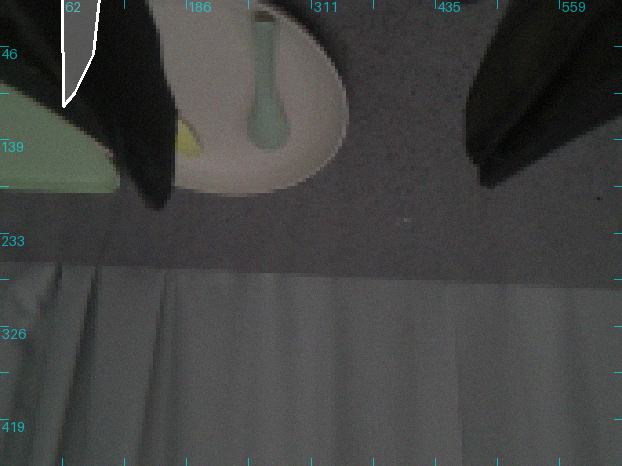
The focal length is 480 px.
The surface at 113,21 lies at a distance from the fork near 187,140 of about 37.0 cm.
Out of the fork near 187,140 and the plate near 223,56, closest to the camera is the plate.
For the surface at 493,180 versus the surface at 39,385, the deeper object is the surface at 39,385.
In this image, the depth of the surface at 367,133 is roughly 44.0 cm.
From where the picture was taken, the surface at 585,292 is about 74.5 cm away.
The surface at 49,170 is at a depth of 50.7 cm.
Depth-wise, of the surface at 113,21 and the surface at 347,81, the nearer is the surface at 113,21.
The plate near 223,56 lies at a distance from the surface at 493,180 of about 32.1 cm.
